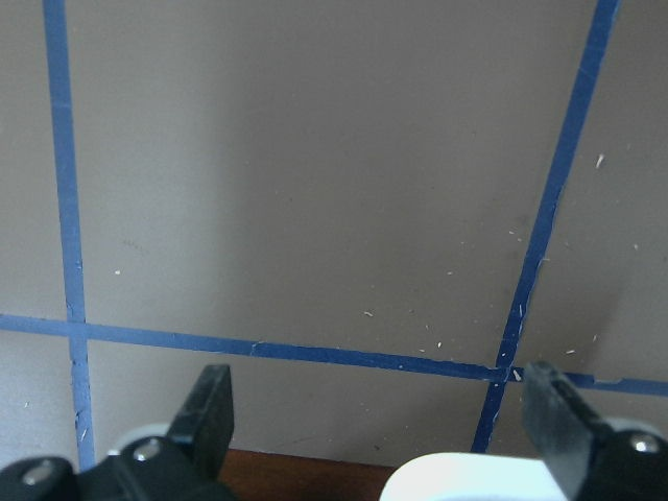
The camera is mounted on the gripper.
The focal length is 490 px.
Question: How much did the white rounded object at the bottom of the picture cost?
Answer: Can't tell from the photo.

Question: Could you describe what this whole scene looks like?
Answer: A flat grey surface with small scuffs and specks is divided into sections by lines of blue tape. Black gripper parts reach in from the two lower corners. Along the bottom edge there is a strip of reddish-brown and part of a smooth white object with a rounded corner.

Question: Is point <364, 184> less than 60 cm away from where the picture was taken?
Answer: Yes

